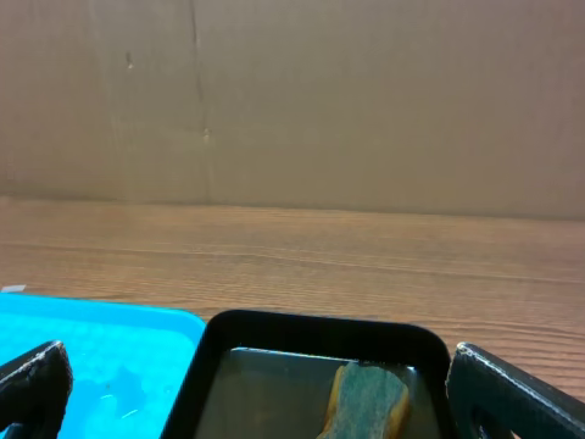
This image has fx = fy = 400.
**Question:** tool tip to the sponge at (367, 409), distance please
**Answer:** 21.1 centimeters

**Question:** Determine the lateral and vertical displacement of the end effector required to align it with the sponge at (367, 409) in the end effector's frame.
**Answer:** 7.4 centimeters to the right and 15.8 centimeters down

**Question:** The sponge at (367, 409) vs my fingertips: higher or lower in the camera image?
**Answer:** lower

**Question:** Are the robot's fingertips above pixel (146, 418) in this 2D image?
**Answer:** yes

